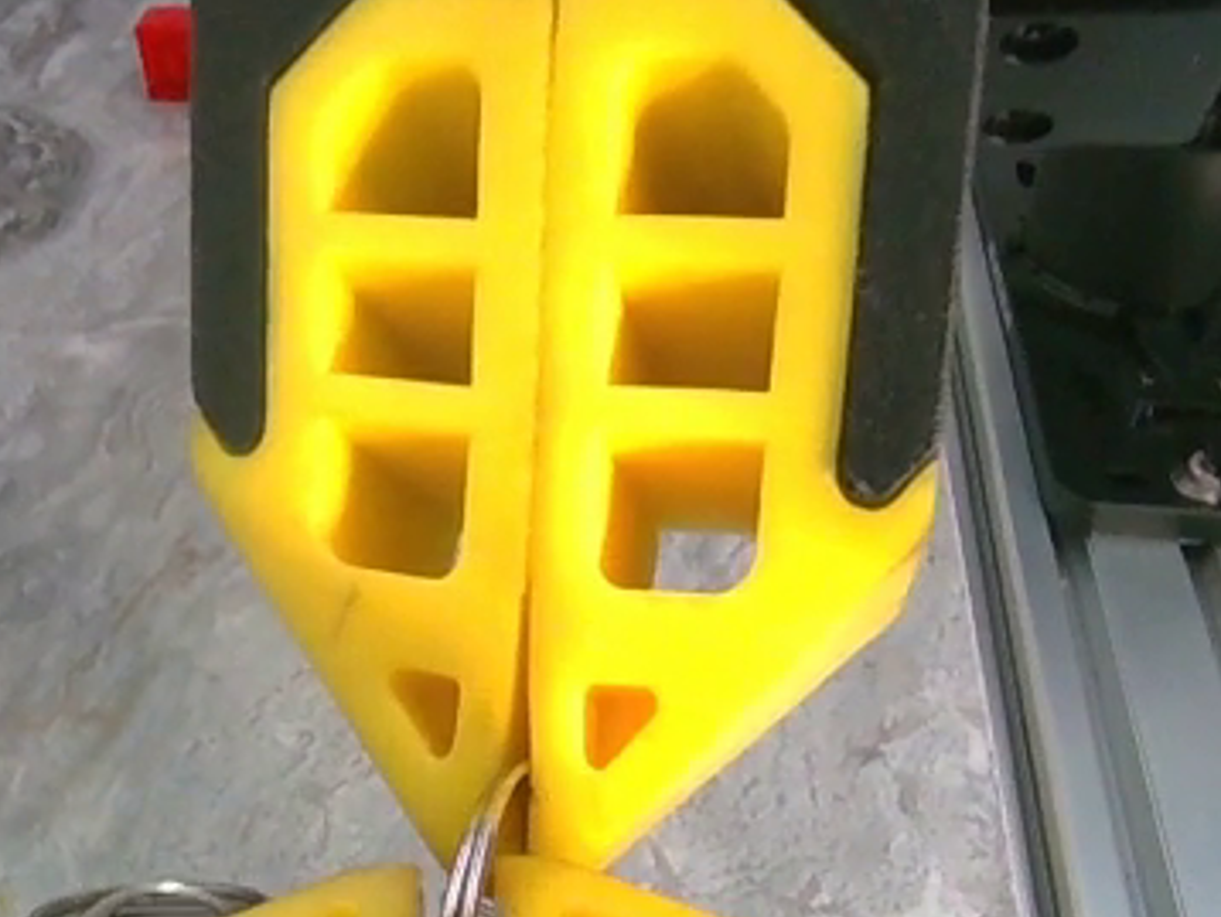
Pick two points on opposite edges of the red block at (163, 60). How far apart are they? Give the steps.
Real size ~ 3.4 cm
Edges: (163, 8), (163, 100)
Size in the image = 100 - 8 = 92 px
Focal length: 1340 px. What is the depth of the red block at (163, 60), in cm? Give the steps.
Distance = focal length * real size / size in the image = 1340 * 3.4 / 92 = 49.5 cm
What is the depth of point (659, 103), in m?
0.089
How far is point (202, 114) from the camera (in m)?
0.095
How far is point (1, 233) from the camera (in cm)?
46.0
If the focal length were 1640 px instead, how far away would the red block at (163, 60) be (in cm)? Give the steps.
Distance = focal length * real size / size in the image = 1640 * 3.4 / 92 = 60.6 cm
